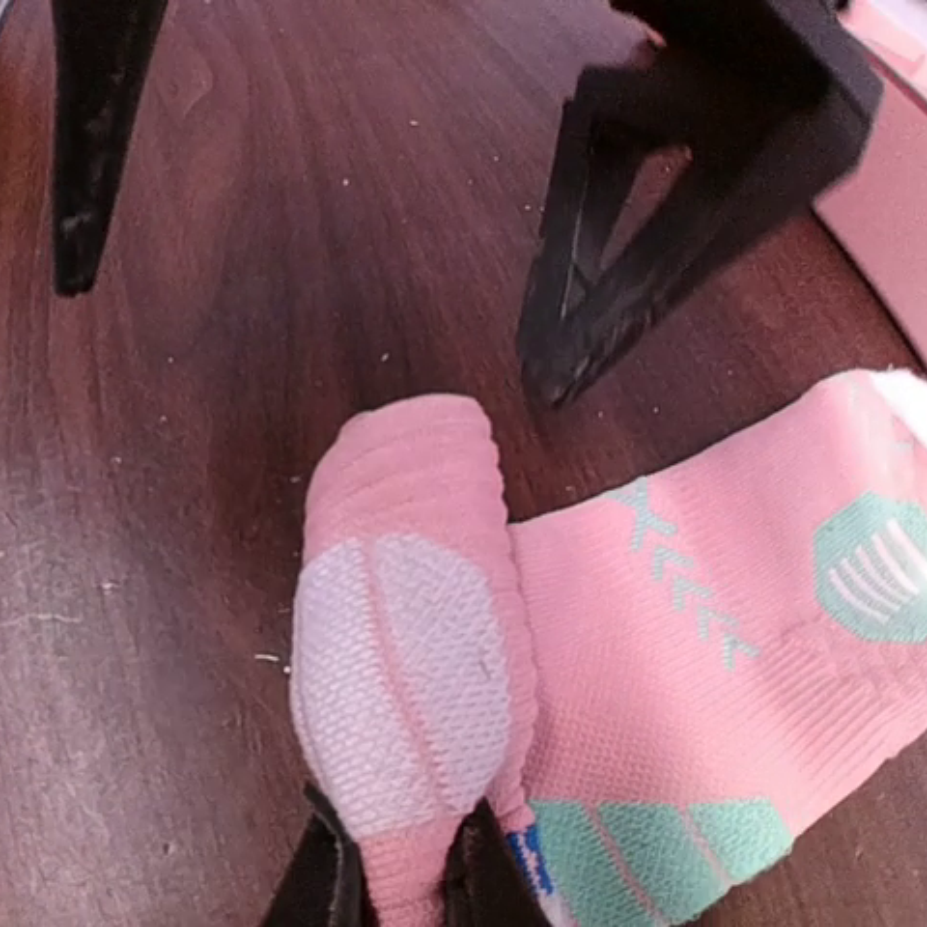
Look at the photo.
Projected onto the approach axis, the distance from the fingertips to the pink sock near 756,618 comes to 0.041 m.
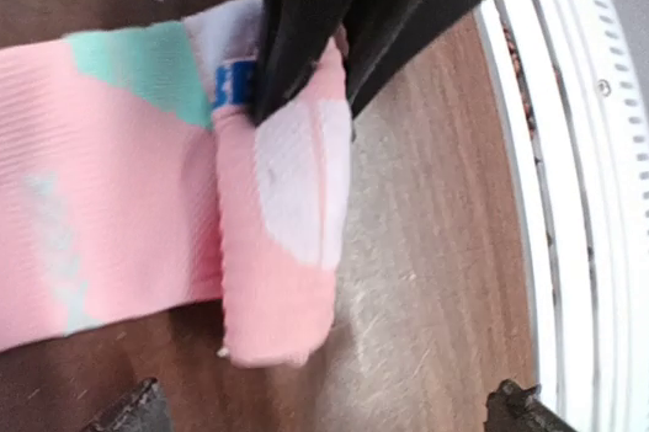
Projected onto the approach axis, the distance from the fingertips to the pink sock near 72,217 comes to 0.033 m.
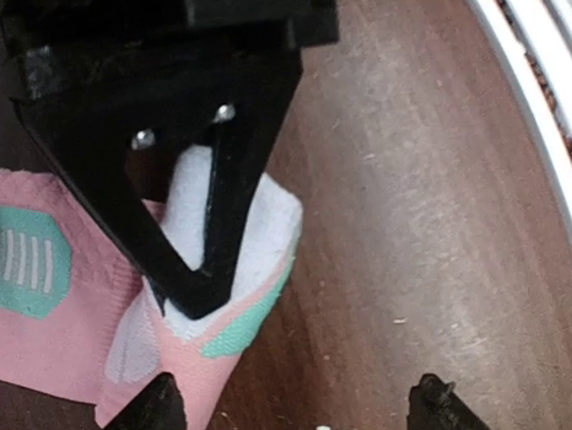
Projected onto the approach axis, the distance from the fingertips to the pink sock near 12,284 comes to 0.045 m.
